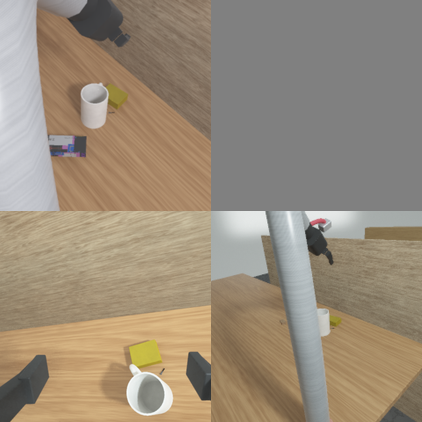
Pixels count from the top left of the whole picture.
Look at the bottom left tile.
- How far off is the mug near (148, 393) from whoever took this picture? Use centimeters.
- 42.1 centimeters.
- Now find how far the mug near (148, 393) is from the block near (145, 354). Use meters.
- 0.089 meters.
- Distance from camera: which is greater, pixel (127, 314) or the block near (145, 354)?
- Pixel (127, 314).
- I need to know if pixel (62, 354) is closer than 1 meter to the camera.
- Yes.
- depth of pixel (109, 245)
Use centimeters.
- 70.1 centimeters.
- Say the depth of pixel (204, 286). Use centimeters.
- 87.8 centimeters.
